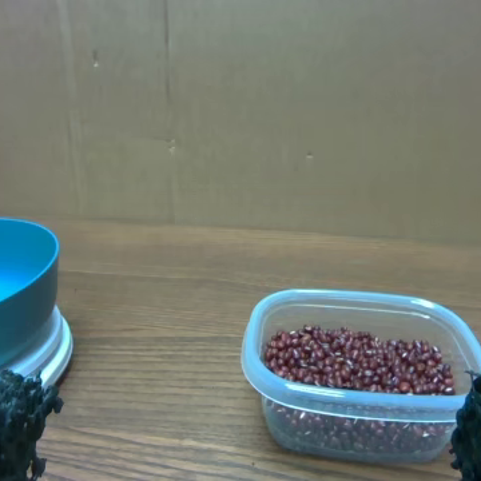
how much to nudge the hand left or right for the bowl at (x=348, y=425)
right 0.055m
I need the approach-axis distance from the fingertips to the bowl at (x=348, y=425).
approx. 0.120m
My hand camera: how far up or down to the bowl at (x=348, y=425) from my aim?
down 0.141m
